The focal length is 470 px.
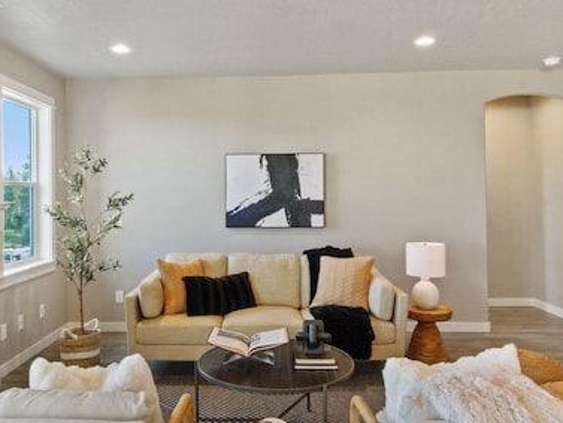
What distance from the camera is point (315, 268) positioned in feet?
13.9

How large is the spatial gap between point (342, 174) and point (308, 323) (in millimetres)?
2227

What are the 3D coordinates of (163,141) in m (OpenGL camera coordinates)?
(-1.23, 0.73, -4.73)

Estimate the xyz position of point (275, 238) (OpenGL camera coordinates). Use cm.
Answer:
(-8, -27, -480)

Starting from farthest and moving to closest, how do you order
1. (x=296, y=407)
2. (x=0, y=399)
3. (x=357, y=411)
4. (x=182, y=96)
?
1. (x=182, y=96)
2. (x=296, y=407)
3. (x=357, y=411)
4. (x=0, y=399)

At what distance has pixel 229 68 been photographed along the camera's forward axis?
439 cm

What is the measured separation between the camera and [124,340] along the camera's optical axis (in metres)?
4.48

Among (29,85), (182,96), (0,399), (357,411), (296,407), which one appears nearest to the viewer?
(0,399)

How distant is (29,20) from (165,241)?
7.99 ft

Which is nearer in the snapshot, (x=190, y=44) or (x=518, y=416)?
(x=518, y=416)

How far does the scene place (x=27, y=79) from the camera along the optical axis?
3.90 m

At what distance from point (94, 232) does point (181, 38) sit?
228 cm

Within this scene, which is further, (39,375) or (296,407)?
(296,407)

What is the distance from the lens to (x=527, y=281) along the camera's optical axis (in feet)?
20.0

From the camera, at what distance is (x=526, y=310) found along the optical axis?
593 centimetres

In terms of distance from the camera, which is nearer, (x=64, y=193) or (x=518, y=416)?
(x=518, y=416)

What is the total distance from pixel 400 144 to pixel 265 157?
138 centimetres

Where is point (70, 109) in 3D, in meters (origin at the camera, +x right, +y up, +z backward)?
(-2.21, 1.07, -4.67)

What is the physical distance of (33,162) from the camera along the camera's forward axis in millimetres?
4270

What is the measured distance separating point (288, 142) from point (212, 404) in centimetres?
261

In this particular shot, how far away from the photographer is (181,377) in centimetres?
364

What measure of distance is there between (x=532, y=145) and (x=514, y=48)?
2346 mm

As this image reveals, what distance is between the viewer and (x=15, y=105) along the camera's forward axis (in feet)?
13.0
